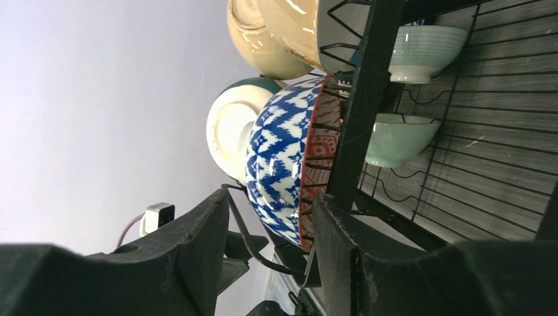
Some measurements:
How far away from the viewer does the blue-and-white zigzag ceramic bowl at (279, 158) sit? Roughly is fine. 14 cm or so.
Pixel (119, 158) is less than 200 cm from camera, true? Yes.
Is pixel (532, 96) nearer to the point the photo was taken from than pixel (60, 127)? Yes.
